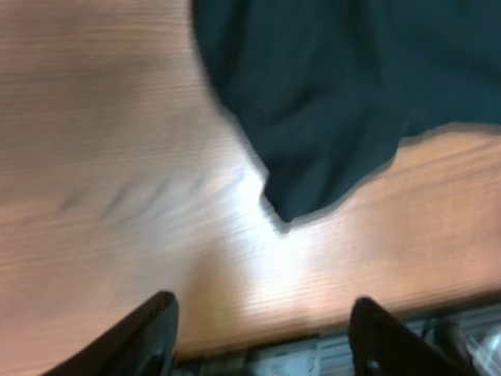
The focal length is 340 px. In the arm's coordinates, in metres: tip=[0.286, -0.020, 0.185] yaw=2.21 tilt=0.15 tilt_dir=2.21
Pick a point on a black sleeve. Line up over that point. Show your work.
Black sleeve: pixel (317, 167)
Spot straight below the gripper: (228, 124)
Error right in the picture ≈ 0.076 m
Error up in the picture ≈ -0.042 m
Picture right, in the arm's axes = (cos(yaw), sin(yaw)) = (cos(2.21), sin(2.21)) = (-0.597, 0.803)
Picture up, in the arm's axes = (-sin(yaw), cos(yaw)) = (-0.803, -0.597)
Move = error right × picture right + error up × picture up = 0.076 × (-0.597, 0.803) + (-0.042) × (-0.803, -0.597) = (-0.012, 0.086) m
Goal = tip + move = (0.286, -0.020) + (-0.012, 0.086) = (0.274, 0.066) m
Length of the move = √((-0.012)² + 0.086²) = 0.087 m
Lined up to begin with (within 0.02 m)? 0.087 ≥ 0.02, so no
